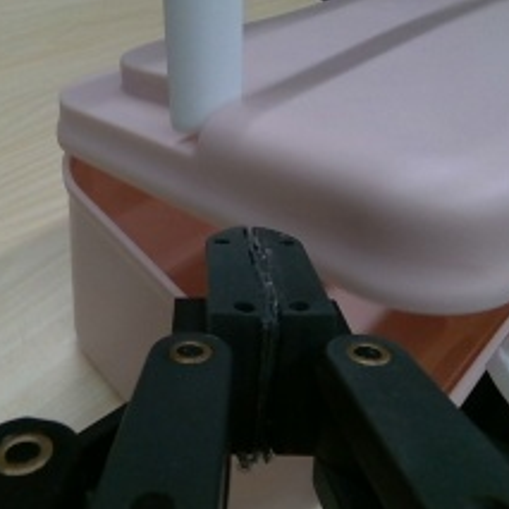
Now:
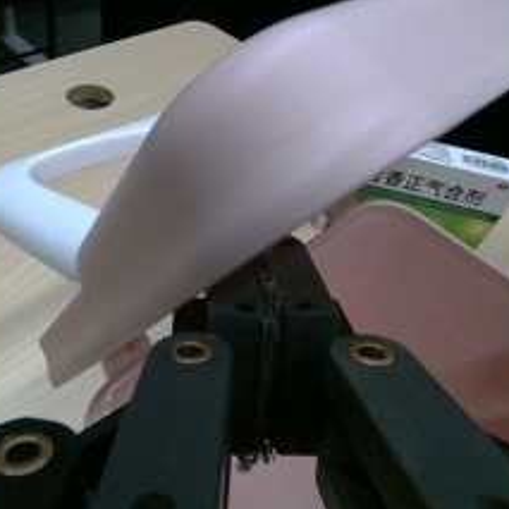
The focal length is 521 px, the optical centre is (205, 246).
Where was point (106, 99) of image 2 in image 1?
out of view
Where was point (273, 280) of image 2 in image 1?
on the gripper
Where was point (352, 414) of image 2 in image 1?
on the gripper
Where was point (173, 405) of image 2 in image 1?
on the gripper
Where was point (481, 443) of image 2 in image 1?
on the gripper
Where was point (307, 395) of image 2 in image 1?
on the gripper
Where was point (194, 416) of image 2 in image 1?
on the gripper
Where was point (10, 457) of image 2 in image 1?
on the gripper
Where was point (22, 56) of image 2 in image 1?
out of view
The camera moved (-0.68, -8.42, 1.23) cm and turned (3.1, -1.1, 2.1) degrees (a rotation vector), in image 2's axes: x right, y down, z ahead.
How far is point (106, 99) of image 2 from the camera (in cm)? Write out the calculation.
Match in image 1: out of view, so can't triangulate
Estimated depth ≈ 55.7 cm
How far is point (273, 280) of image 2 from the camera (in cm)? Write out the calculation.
Match in image 1: it moves with the camera, so can't triangulate
Estimated depth ≈ 9.0 cm
